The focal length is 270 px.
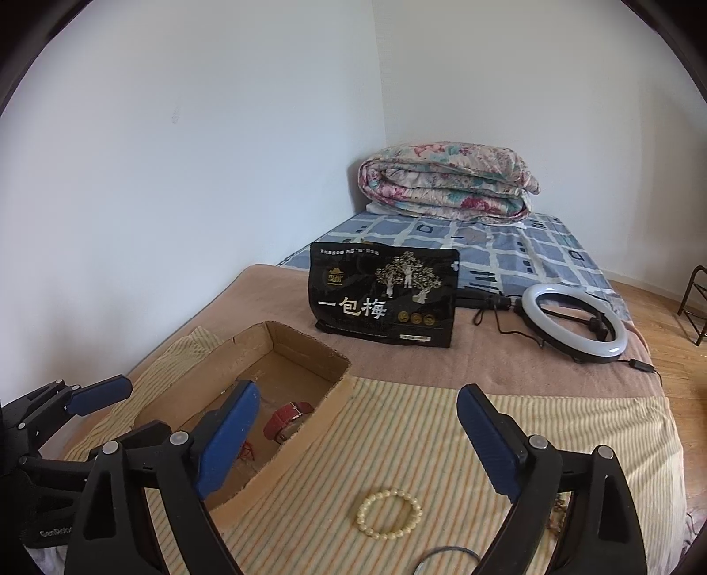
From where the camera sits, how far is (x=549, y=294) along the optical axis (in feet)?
1.600

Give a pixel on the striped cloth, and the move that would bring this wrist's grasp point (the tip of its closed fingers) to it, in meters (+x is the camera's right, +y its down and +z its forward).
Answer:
(442, 425), offset (0.104, 0.106, 0.166)

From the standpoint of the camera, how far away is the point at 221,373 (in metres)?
0.349

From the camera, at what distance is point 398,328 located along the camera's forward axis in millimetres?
416

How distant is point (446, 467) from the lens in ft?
0.811

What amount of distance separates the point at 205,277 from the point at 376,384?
0.466 meters

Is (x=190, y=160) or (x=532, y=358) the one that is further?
(x=190, y=160)

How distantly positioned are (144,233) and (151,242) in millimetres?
26

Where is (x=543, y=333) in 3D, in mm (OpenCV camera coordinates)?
(316, 44, 379)

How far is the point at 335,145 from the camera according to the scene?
3.079ft

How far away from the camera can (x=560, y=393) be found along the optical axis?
0.297 metres

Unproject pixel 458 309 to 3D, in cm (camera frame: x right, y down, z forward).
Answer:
(19.6, 0.4, 49.7)

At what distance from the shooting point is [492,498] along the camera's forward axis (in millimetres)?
205

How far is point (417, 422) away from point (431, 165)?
95.7 centimetres

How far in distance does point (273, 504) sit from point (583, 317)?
615 millimetres

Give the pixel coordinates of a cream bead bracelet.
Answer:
(389, 513)

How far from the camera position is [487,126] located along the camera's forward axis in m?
1.095

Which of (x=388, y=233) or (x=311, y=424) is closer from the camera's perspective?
(x=311, y=424)

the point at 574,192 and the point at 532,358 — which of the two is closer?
the point at 532,358
